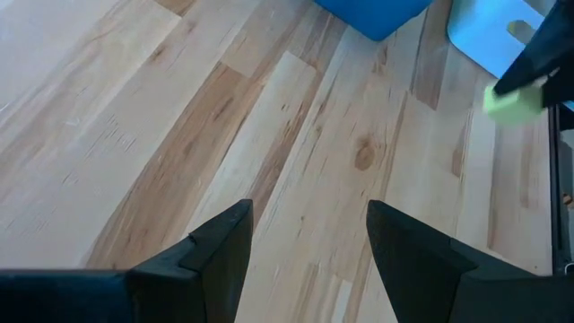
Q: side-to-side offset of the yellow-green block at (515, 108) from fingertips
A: Right by 7.0 inches
